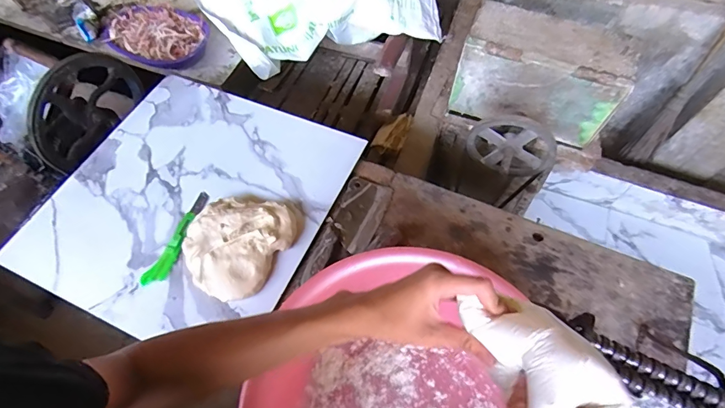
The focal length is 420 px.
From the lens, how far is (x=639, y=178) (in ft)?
5.110

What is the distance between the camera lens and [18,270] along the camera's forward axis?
0.705 meters

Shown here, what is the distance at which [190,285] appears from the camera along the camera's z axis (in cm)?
67.0

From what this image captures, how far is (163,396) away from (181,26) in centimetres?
108.5

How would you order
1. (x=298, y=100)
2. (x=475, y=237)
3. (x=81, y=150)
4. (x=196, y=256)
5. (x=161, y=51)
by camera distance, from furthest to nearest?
(x=298, y=100) > (x=161, y=51) > (x=81, y=150) > (x=475, y=237) > (x=196, y=256)

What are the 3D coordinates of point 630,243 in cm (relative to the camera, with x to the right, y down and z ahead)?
(103.1, 15.2, 162.5)

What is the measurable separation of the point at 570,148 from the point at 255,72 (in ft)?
2.775

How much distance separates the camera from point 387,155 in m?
1.257

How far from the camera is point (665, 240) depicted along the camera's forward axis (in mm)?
1639

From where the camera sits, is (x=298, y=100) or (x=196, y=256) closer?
(x=196, y=256)

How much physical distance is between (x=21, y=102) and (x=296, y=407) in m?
0.778

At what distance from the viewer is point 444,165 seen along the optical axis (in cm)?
117.7

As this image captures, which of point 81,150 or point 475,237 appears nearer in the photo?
point 475,237

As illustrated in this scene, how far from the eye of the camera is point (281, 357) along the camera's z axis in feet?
1.299

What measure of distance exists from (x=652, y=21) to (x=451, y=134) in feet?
3.237

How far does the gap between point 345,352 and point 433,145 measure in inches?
26.15

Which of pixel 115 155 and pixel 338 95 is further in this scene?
pixel 338 95

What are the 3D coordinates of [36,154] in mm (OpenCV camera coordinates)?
(-621, -95, 803)

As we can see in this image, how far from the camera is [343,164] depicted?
2.602 feet

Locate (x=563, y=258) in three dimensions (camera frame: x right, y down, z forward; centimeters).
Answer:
(34.4, 9.3, 72.2)

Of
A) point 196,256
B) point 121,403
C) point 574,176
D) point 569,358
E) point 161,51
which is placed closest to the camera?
point 569,358

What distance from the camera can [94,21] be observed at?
1271 mm

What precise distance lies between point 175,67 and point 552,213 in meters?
1.452
